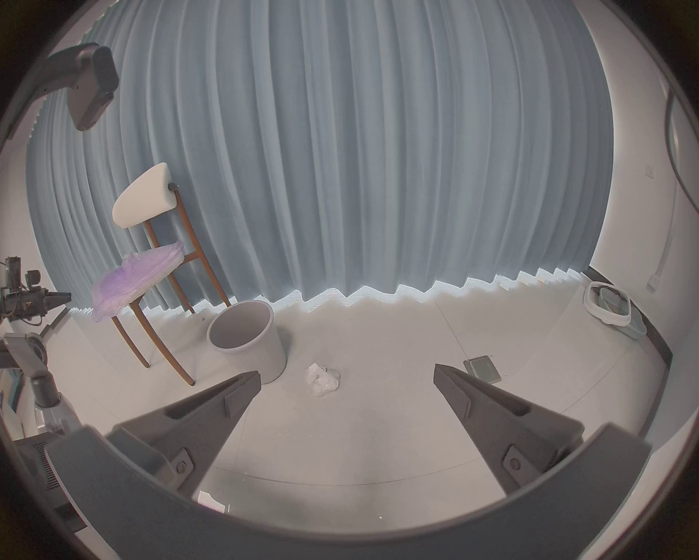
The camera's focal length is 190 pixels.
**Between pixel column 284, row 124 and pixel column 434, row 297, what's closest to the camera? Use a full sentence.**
Of pixel column 284, row 124 and pixel column 434, row 297, the lower depth value goes to pixel column 284, row 124.

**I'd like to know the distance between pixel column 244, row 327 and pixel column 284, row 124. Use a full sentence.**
As the crow flies, pixel column 244, row 327 to pixel column 284, row 124 is 77.0 cm.

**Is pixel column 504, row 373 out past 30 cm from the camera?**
yes

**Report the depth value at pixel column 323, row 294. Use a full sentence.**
Pixel column 323, row 294 lies at roughly 103.8 cm from the camera.

